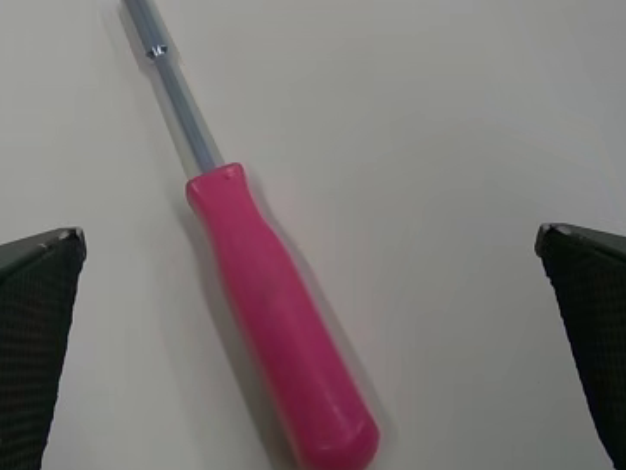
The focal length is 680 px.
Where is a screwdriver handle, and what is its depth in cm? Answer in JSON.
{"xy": [329, 427], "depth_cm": 14.8}
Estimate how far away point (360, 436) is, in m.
0.148
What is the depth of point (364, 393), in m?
0.172
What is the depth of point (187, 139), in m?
0.215
